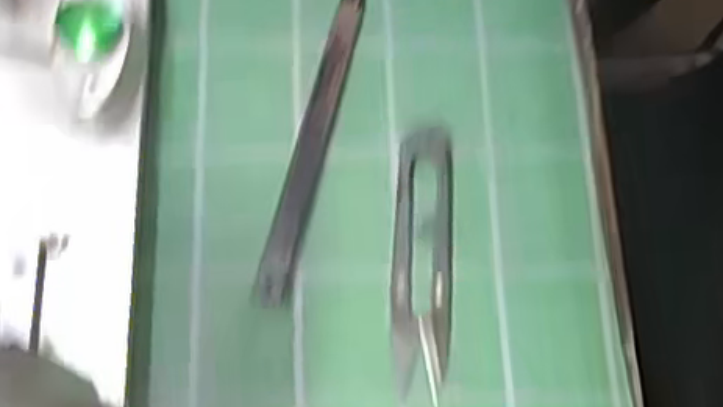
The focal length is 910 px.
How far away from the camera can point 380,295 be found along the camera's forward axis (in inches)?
13.82

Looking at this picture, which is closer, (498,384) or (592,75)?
(498,384)

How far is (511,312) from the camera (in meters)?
0.347

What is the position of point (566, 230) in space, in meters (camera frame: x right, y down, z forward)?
(0.080, 0.010, 0.363)

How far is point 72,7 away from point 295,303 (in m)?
0.135

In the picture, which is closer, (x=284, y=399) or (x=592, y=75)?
(x=284, y=399)

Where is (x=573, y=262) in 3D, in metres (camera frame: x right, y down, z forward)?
(0.082, 0.023, 0.358)

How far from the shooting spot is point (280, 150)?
0.368 metres

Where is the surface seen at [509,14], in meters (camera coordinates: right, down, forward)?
(0.063, -0.080, 0.390)

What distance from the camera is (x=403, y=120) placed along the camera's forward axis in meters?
0.367

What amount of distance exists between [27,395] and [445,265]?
8.43 inches

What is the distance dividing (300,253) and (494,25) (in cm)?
13.0

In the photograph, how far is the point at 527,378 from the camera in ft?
1.109

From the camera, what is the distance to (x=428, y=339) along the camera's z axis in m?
0.340

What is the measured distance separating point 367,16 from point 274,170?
0.252 ft

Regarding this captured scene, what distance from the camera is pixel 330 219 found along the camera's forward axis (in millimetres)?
352

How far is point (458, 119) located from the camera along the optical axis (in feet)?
1.219

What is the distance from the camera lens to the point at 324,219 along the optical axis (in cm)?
35.2

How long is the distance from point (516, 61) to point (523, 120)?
2.8cm

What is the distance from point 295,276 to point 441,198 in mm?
64
